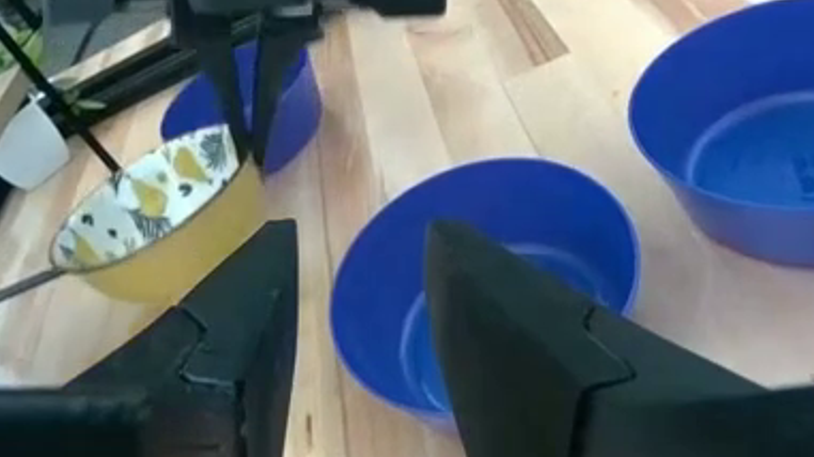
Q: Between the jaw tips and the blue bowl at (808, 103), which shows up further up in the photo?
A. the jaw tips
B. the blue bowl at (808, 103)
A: B
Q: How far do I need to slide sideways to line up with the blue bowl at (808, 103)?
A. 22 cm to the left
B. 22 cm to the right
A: B
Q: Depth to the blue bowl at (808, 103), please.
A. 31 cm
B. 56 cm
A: A
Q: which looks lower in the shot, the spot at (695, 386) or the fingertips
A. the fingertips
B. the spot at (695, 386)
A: B
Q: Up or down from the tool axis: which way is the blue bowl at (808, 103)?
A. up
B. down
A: B
